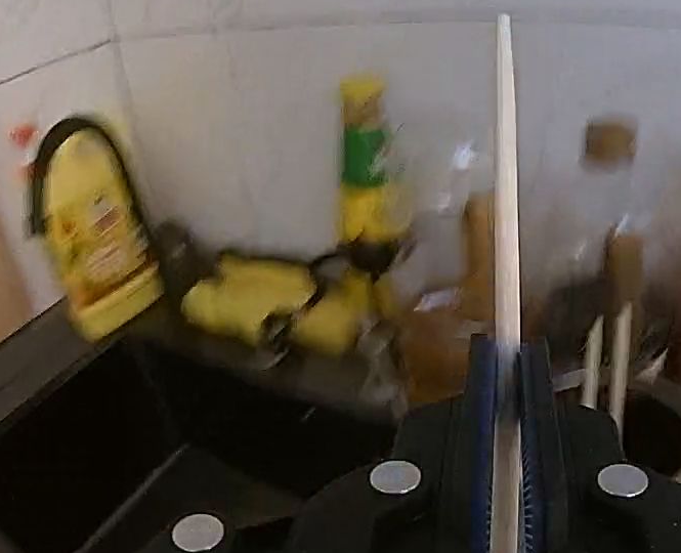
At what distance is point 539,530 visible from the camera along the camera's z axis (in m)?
0.075

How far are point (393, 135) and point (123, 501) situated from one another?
1.852 feet

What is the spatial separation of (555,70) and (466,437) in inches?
16.54

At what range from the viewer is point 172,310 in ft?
2.399

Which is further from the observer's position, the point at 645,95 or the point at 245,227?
the point at 245,227

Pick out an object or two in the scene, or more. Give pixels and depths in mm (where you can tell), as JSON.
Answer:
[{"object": "dark sink", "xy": [115, 455], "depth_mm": 736}, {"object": "dark round utensil holder", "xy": [662, 419], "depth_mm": 291}, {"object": "pale wooden chopstick", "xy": [506, 188]}]

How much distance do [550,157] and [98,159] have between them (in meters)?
0.507

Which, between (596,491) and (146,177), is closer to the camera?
(596,491)

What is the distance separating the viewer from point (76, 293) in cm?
70.9

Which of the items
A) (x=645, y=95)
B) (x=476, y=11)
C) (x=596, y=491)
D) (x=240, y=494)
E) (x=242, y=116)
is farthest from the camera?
(x=240, y=494)

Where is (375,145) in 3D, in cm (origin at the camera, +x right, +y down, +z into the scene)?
(2.8, -10.8, 51.6)

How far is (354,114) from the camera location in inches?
20.02

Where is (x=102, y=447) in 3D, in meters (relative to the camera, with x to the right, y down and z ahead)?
(-0.300, 0.210, 0.721)

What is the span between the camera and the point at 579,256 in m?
0.383

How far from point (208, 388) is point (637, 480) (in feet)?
2.161

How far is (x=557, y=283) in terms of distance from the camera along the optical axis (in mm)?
431

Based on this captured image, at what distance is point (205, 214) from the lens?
2.591ft

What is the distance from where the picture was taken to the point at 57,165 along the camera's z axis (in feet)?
2.196
